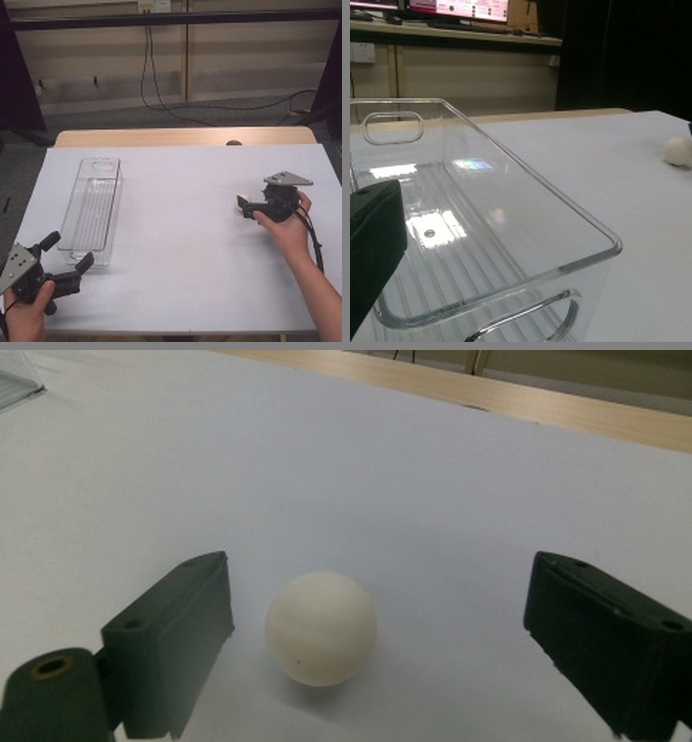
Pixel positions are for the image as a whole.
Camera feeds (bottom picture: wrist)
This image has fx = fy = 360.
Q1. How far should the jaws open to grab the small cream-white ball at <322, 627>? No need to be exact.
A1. roughly 4 centimeters

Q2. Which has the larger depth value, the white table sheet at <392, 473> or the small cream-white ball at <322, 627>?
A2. My answer is the white table sheet.

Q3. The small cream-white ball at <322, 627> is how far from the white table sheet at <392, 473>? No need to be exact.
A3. About 13 centimeters.

